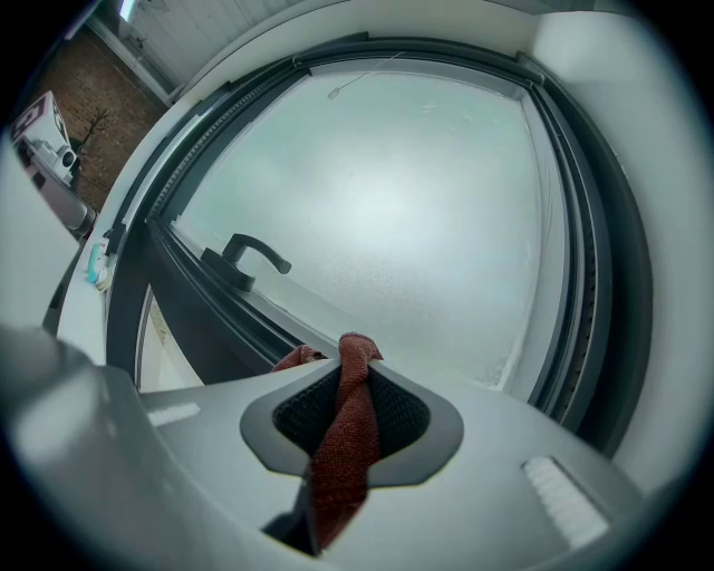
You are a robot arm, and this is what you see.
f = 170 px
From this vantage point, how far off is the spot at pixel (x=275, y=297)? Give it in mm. It's roughly 208 mm from the lens.
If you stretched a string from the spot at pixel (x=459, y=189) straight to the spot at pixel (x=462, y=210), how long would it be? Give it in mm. I get 36 mm.
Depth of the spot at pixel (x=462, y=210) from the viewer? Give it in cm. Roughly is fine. Looks like 19 cm.
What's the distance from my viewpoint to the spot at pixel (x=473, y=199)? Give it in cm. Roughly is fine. About 19 cm.
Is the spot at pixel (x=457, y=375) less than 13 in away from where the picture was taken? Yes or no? yes
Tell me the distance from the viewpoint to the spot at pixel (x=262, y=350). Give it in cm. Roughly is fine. The camera is 11 cm from the spot at pixel (x=262, y=350).
